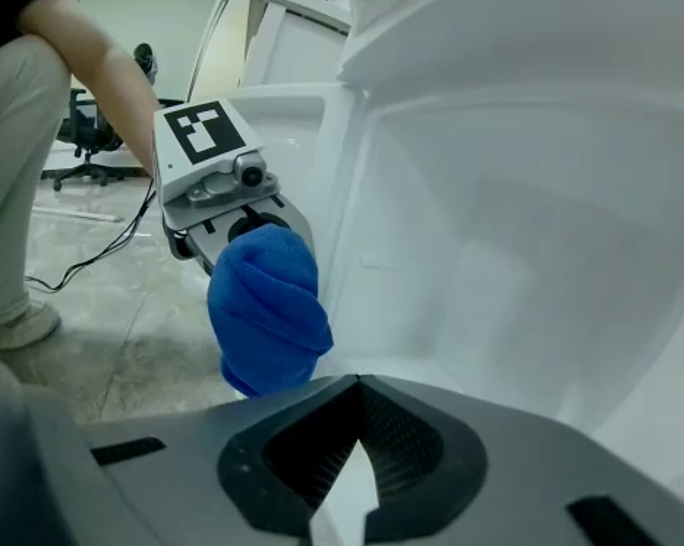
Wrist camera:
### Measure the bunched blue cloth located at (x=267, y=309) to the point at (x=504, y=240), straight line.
Roughly 25.6 centimetres in a straight line.

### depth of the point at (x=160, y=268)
That's 50.5 centimetres.

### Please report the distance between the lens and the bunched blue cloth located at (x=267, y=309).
Maybe 11.9 centimetres.

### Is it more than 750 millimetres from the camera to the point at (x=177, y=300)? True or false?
false

